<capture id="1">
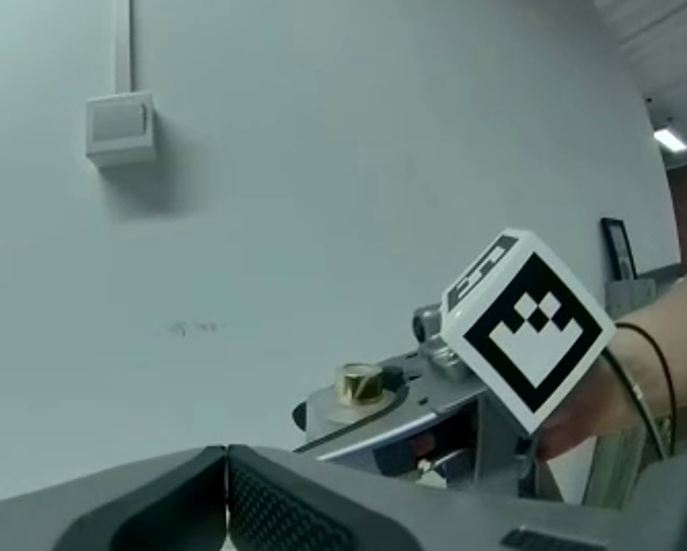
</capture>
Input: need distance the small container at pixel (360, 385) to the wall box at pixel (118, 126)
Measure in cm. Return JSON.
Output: {"result_cm": 39.0}
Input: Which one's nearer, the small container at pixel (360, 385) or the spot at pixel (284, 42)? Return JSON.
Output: {"result": "small container at pixel (360, 385)"}
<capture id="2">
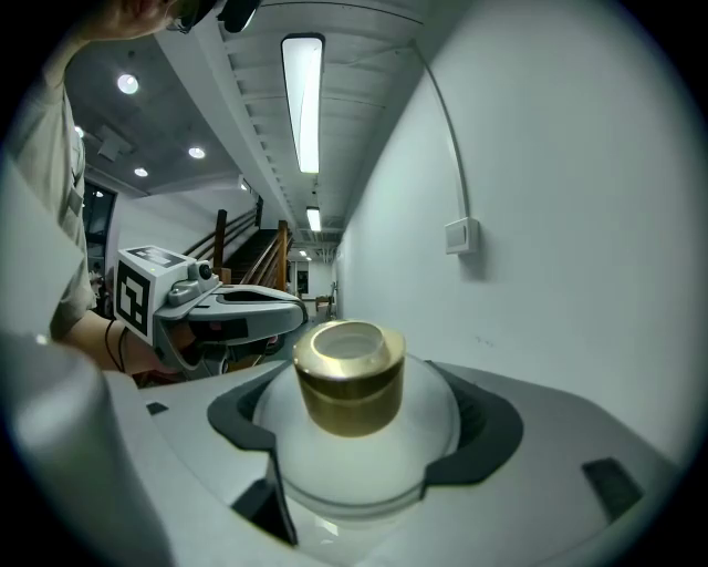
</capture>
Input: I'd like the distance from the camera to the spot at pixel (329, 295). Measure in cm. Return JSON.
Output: {"result_cm": 471.7}
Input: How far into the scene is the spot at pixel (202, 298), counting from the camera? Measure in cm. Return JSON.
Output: {"result_cm": 13.3}
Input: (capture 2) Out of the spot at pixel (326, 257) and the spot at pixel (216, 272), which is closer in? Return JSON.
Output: {"result": "spot at pixel (216, 272)"}
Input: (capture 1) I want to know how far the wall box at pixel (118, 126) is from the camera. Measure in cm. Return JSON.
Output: {"result_cm": 29.4}
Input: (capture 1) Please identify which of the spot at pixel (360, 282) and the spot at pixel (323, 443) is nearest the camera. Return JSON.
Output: {"result": "spot at pixel (323, 443)"}
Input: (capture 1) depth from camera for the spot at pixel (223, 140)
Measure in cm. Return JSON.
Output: {"result_cm": 39.1}
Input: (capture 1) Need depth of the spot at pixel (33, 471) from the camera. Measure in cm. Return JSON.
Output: {"result_cm": 23.4}
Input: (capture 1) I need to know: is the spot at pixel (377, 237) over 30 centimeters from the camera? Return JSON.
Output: {"result": true}
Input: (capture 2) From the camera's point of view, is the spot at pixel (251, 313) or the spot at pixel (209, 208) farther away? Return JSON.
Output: {"result": "spot at pixel (209, 208)"}
